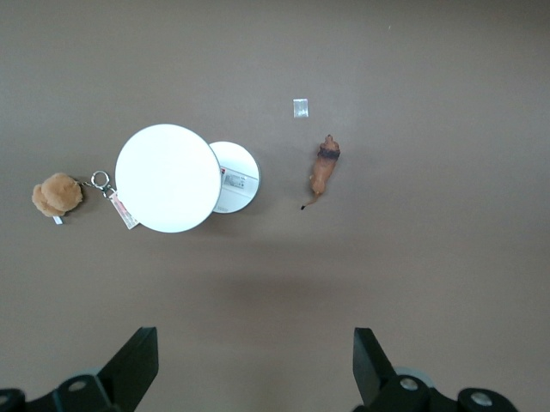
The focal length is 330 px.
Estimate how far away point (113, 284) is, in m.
0.609
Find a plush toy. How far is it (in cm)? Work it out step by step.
Position in the image: (58, 195)
Opposite edges: (38, 208), (77, 182)
Span in pixels = √((77 - 38)² + (208 - 182)²) = 47 px
Physical span ≈ 7.6 cm
Distance = focal length × physical span / span in pixels = 330 × 7.6 / 47 = 53.4 cm
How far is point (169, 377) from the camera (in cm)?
63.1
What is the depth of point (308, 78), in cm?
55.5
